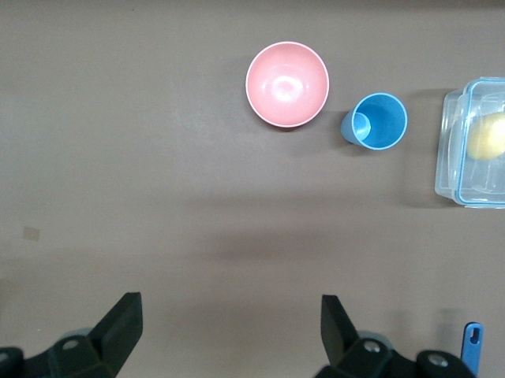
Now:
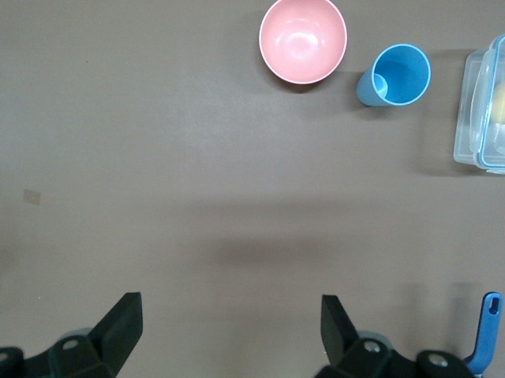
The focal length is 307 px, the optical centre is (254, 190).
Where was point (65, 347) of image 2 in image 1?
on the gripper
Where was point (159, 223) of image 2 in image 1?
[154, 256]
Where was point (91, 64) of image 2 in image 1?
[86, 107]
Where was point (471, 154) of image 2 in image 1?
[450, 190]
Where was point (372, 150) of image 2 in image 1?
[356, 184]
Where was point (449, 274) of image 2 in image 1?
[433, 301]
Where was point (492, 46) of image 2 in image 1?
[466, 91]
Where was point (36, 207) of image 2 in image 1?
[36, 243]
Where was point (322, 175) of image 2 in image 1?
[309, 209]
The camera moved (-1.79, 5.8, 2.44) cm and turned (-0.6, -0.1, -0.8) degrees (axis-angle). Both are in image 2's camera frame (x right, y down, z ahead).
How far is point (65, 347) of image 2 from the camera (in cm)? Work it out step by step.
Same point in image 1: it moves with the camera, so can't triangulate
Depth by eye ≈ 10.3 cm
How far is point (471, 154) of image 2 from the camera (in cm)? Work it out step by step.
Same point in image 1: (450, 190)
Lens distortion: small
Without the rotation = (450, 190) rotated by (0.6, 0.1, 0.8) degrees = (451, 190)
Parallax in y = 190 - 154 = 36 px
Pixels from centre = 190 - 190 = 0 px
Depth = (focal length × move down - pixels from centre × move ahead) / parallax = (307 × 5.8 - 0 × 2.44) / 36 = (1780.6 - 0) / 36 = 1780.6 / 36 = 49.5 cm
